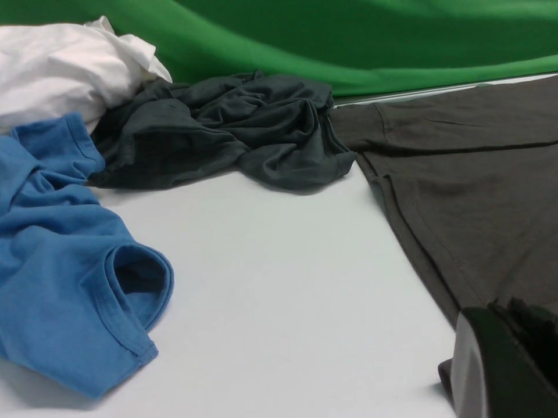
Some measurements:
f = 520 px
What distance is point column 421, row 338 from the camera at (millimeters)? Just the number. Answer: 312
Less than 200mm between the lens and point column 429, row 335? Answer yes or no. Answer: no
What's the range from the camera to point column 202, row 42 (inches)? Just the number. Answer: 23.6
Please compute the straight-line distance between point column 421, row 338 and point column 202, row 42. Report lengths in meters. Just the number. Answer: 0.427
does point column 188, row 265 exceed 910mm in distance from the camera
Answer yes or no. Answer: no
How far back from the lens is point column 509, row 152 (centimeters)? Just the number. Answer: 48.3
